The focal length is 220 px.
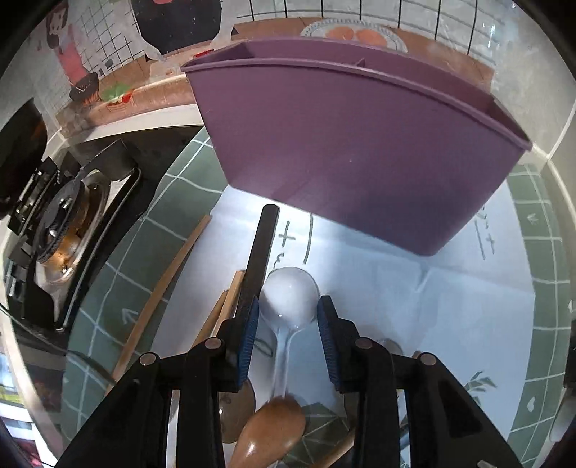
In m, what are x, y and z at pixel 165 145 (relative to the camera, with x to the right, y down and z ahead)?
(-0.146, -0.118, 0.218)

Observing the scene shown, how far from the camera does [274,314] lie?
119 mm

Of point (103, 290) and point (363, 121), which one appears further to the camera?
point (103, 290)

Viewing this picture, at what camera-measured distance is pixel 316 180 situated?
121mm

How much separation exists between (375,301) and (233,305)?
86 mm

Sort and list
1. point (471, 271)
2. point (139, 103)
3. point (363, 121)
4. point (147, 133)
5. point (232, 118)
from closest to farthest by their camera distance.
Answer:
point (363, 121)
point (232, 118)
point (471, 271)
point (147, 133)
point (139, 103)

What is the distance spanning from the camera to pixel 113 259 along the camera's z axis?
0.442 ft

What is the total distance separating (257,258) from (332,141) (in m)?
0.085

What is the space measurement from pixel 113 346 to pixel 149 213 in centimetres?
10.8

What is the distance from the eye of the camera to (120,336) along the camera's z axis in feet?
0.375

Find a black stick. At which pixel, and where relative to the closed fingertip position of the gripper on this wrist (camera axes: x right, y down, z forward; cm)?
(261, 252), offset (-1.8, -3.1, 1.4)

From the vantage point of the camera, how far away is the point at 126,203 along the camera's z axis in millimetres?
179

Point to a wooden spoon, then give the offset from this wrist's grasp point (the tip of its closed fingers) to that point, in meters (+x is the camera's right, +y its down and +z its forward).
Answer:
[273,428], offset (-0.007, 0.050, -0.052)

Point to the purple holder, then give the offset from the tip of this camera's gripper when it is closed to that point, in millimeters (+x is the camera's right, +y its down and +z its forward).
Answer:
(360, 144), offset (32, -82, -40)

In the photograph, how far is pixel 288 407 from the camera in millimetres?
93

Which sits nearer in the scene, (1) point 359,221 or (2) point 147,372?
(2) point 147,372

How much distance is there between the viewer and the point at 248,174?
142 mm

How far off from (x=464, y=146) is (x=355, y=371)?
0.101m

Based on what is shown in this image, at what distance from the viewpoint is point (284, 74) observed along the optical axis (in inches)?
2.73

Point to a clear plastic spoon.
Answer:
(289, 298)

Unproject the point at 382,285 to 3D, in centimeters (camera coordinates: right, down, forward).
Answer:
(5.9, 2.6, 12.7)
